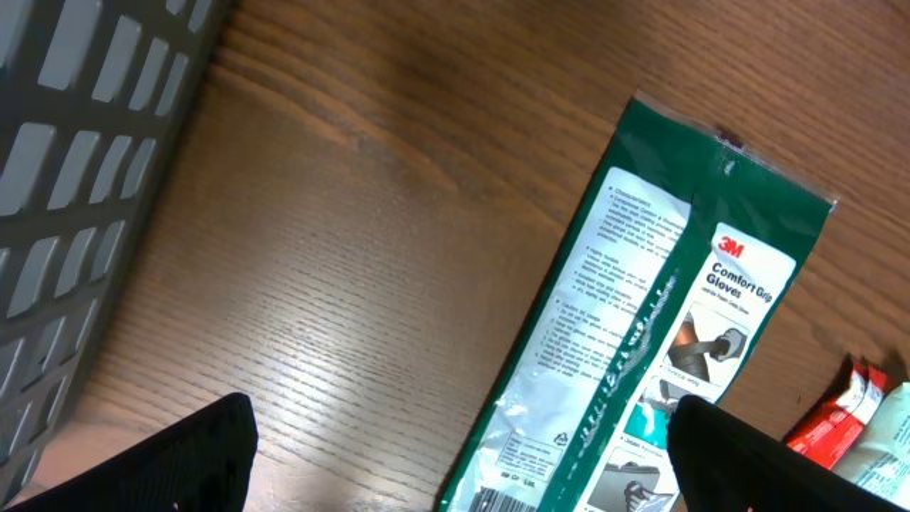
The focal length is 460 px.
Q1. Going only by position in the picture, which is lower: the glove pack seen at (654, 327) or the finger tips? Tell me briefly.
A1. The finger tips are lower in the picture.

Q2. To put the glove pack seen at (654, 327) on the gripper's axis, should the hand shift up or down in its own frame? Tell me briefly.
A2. It's down.

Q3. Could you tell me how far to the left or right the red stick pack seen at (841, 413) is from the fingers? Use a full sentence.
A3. The sideways correction needed to align the end effector with the red stick pack seen at (841, 413) is 23.8 cm right.

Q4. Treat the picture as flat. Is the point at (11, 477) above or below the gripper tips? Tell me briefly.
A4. The point at (11, 477) appears below the gripper tips in the picture.

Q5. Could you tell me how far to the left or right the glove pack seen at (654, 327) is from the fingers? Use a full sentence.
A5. The sideways correction needed to align the end effector with the glove pack seen at (654, 327) is 11.0 cm right.

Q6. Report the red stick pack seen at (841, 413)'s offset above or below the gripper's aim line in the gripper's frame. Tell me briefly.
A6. Move the gripper 13.9 cm down.

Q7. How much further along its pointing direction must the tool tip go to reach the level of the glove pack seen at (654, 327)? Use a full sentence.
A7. Moving straight along its axis, the tool tip reaches the level of the glove pack seen at (654, 327) after 14.3 cm.

